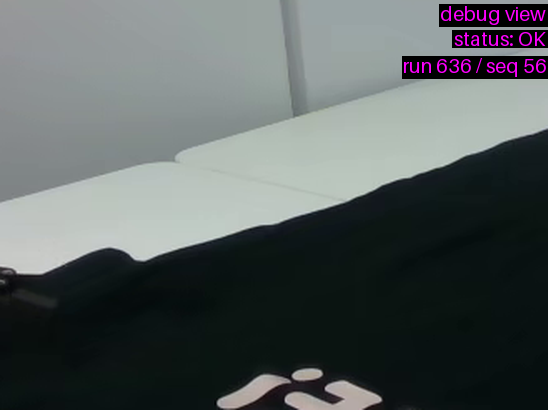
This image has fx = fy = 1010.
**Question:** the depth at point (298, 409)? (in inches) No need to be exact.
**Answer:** 17

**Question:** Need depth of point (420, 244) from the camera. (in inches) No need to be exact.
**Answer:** 24

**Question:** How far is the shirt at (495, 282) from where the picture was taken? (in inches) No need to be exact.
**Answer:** 21

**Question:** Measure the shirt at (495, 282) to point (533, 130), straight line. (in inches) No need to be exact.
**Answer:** 13

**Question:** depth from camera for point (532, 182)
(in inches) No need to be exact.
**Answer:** 28

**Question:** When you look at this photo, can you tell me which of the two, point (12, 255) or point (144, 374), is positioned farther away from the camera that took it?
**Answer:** point (12, 255)

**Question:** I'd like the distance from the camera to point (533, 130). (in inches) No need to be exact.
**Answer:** 34

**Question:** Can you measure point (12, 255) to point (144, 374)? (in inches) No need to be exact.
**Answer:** 10

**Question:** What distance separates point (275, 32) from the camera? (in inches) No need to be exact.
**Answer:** 40

